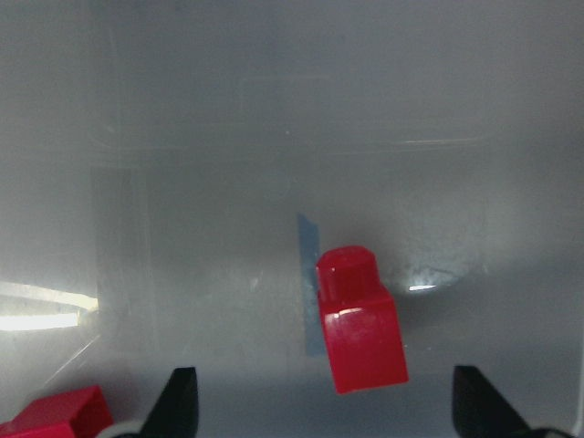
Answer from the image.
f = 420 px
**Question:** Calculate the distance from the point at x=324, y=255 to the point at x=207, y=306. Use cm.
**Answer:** 6.5cm.

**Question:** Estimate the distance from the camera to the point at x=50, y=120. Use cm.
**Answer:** 19.7cm.

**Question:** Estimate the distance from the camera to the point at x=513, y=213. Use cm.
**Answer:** 20.0cm.

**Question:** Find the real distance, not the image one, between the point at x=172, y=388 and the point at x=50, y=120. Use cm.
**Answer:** 14.2cm.

